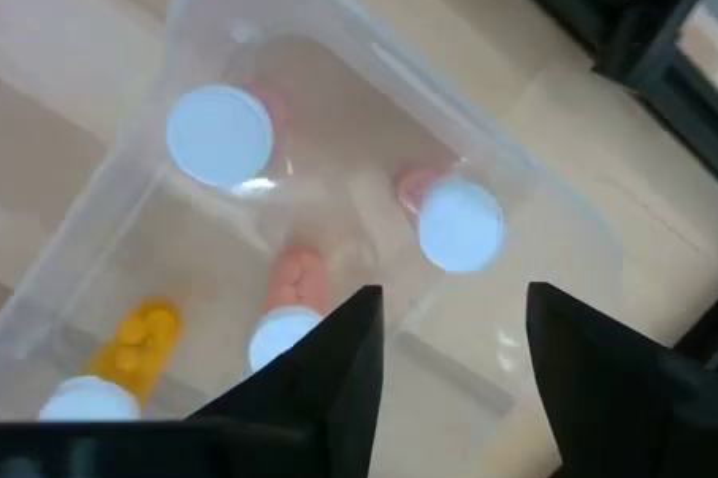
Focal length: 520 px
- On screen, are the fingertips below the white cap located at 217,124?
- Yes.
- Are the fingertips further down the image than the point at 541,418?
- No.
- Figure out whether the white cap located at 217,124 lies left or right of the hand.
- Easy: left.
